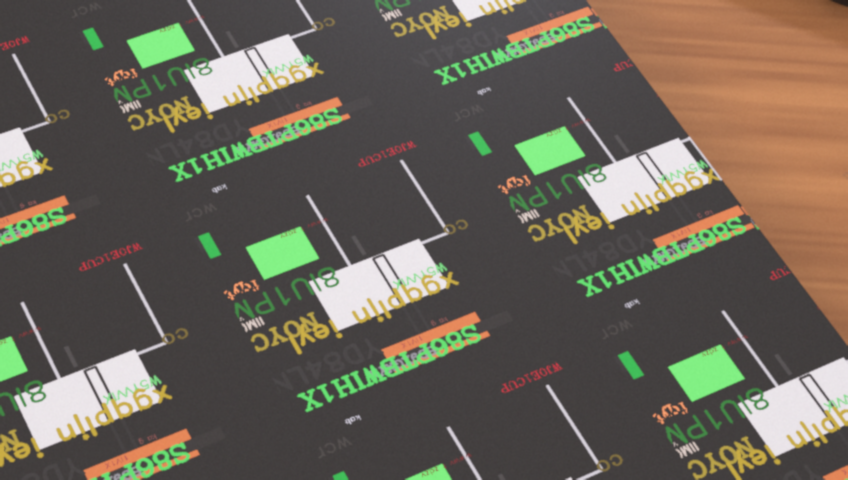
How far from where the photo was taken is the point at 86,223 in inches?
16.72

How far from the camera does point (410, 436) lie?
0.398 m

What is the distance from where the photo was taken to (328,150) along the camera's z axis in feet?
1.440

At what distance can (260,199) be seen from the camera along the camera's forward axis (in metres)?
0.430

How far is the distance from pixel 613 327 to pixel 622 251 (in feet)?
0.063

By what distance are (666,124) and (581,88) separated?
2.0 centimetres

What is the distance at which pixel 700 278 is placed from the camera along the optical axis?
1.388 ft

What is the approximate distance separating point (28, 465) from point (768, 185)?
172 millimetres

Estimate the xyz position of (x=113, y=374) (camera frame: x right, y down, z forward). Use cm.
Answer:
(-6.0, 2.6, 40.3)

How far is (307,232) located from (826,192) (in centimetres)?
11.6

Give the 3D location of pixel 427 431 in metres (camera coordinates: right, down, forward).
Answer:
(0.001, 0.037, 0.398)

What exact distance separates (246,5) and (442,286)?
87mm

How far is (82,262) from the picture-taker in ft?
1.374

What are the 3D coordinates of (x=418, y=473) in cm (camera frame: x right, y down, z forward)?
(-0.1, 4.4, 39.3)

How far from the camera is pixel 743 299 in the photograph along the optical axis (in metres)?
0.420

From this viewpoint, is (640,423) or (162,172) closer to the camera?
(640,423)

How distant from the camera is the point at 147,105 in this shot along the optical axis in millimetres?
444

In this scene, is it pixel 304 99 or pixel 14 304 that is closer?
pixel 14 304

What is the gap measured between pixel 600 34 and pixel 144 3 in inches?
3.99

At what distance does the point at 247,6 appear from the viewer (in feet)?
1.518

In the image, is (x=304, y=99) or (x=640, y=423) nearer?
(x=640, y=423)
